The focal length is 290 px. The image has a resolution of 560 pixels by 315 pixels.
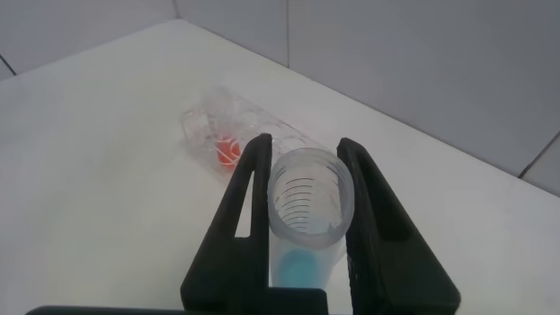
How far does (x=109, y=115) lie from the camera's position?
19.74 inches

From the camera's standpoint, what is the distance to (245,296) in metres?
0.064

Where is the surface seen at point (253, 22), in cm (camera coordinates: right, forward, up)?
(-5.0, 56.5, 26.0)

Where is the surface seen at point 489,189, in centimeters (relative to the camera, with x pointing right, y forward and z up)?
(25.6, 35.3, -3.9)

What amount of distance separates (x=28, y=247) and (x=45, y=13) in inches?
19.49

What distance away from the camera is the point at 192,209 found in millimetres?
355

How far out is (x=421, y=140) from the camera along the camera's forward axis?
0.416 m

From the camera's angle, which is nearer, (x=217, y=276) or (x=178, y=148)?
(x=217, y=276)

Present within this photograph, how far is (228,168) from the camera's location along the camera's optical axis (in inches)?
15.62

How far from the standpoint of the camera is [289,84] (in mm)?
534

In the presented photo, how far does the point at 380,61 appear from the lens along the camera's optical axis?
0.414m

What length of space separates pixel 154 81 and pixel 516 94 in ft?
1.883

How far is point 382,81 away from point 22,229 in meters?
0.509

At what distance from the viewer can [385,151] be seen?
405 millimetres

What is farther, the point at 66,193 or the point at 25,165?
the point at 25,165

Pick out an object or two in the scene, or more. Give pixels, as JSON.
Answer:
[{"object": "tube", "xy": [304, 203]}]

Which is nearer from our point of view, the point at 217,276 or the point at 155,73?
the point at 217,276

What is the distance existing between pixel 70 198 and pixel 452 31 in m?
0.510
